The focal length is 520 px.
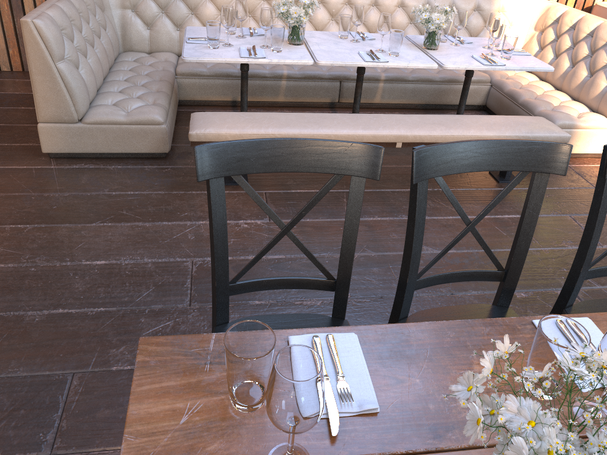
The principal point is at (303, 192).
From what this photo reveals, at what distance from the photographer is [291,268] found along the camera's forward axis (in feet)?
8.25

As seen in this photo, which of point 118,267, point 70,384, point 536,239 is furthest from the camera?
point 536,239

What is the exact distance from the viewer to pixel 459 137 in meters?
3.13

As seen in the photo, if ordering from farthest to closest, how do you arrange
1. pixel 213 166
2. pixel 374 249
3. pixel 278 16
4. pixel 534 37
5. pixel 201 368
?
pixel 534 37, pixel 278 16, pixel 374 249, pixel 213 166, pixel 201 368

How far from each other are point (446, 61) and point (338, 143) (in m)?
2.34

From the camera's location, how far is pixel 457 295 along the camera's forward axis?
2.43 metres

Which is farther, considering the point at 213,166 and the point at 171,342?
the point at 213,166

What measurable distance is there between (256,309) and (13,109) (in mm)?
2796

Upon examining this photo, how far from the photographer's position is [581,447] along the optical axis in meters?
0.76

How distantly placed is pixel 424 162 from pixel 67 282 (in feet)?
5.64

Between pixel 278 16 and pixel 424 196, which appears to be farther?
pixel 278 16

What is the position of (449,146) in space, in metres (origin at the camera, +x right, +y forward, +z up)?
(0.39, 1.39, 0.12)

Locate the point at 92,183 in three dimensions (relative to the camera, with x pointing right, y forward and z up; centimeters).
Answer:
(-123, 306, 5)

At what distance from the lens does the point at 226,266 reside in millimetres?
1439

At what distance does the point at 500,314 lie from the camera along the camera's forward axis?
166 cm

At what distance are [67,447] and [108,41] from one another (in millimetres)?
3095

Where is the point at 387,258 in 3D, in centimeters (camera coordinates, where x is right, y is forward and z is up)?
(42, 264, -33)

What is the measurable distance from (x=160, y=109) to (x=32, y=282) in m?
1.39

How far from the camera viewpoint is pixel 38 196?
2898 millimetres

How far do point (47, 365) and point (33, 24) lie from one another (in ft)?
6.22

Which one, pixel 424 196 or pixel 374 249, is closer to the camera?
pixel 424 196

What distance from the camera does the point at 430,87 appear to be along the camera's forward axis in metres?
4.43

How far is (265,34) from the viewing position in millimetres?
3356
